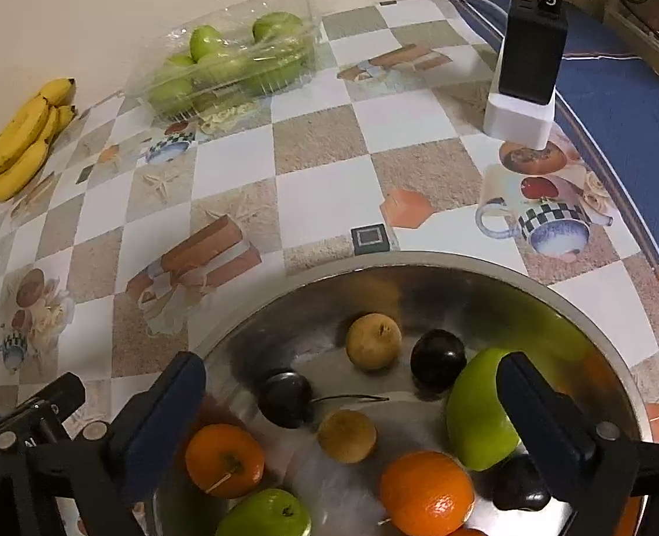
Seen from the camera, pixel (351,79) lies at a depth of 27.6 centimetres.
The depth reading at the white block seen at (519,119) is 19.8 centimetres.
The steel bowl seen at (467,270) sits 15.1 centimetres from the camera.
